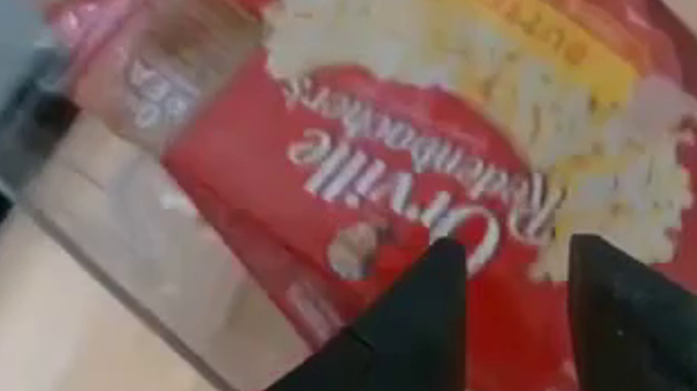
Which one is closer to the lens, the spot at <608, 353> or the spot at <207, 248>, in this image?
The spot at <608, 353>
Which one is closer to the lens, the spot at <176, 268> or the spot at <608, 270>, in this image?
The spot at <608, 270>
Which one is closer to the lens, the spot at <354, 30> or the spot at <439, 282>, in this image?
The spot at <439, 282>
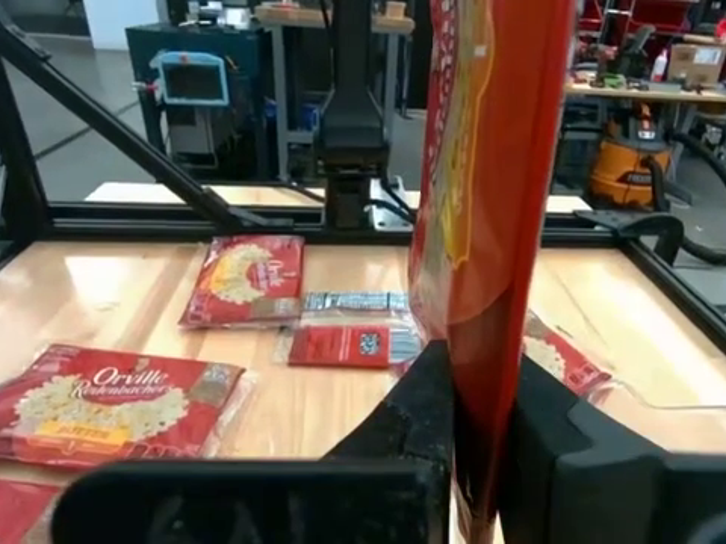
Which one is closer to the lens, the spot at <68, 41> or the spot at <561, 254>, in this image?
The spot at <561, 254>
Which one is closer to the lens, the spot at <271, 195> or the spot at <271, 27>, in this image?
The spot at <271, 195>
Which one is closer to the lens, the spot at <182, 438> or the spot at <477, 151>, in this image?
The spot at <477, 151>
